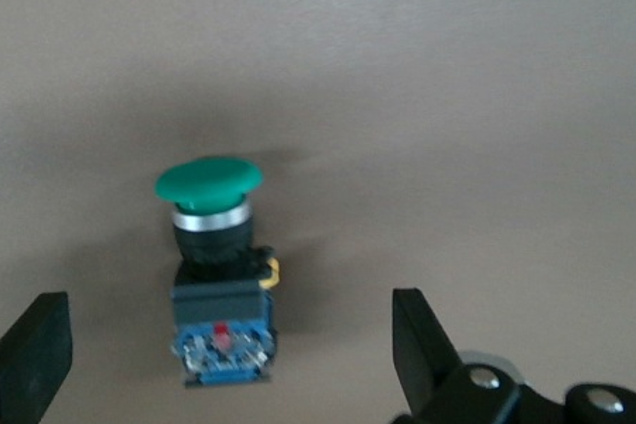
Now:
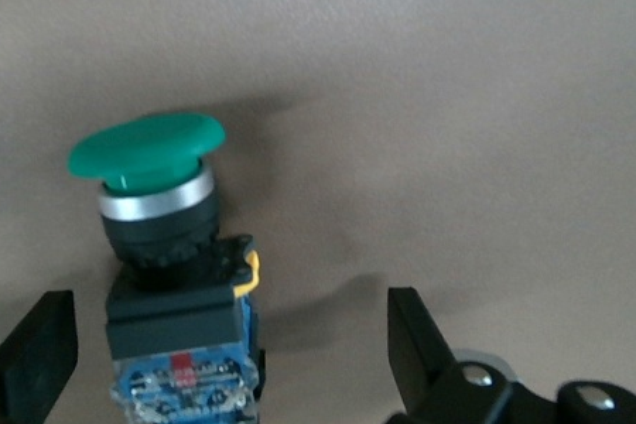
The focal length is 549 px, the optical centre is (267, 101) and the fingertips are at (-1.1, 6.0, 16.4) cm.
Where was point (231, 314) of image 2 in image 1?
[257, 300]
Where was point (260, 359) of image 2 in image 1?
[274, 334]
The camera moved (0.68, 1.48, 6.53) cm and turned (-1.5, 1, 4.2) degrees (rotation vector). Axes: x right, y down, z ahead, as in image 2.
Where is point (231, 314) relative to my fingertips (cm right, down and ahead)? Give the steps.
Same point in image 1: (257, 300)
Lens distortion: small
Without the rotation = (257, 300) rotated by (1.5, -1, -4.2) degrees = (262, 284)
Parallax in x = 262 − 231 = 31 px
Pixels from centre = 262 − 267 = -5 px
Depth = (focal length × move right − pixels from centre × move ahead) / parallax = (549 × 0.68 − (-5) × 6.53) / 31 = (373.32 − (-32.65)) / 31 = 405.97 / 31 = 13.1 cm
Right of the camera = (x − centre x) × depth / focal length = (231 − 267) × 13.1 / 549 = -0.9 cm
Down from the camera = (y − centre y) × depth / focal length = (314 − 101) × 13.1 / 549 = 5.1 cm
Offset = (right, down, depth) − fingertips = (-0.9, 5.1, 13.1) − (-1.1, 6.0, 16.4) = (0.2, -0.9, -3.3) cm
Would the fingertips close on that exact spot? maybe
